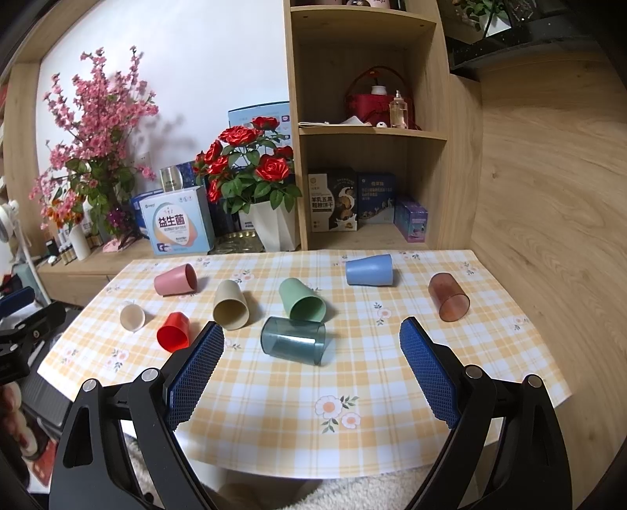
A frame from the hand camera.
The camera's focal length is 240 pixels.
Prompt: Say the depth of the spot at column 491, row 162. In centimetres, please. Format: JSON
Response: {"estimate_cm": 49.1}

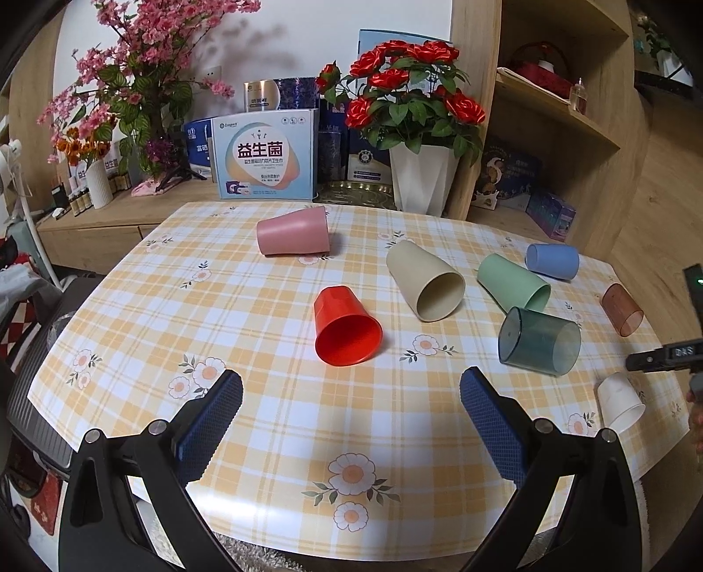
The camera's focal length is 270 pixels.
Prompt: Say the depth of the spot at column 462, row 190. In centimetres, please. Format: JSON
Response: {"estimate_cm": 52.9}

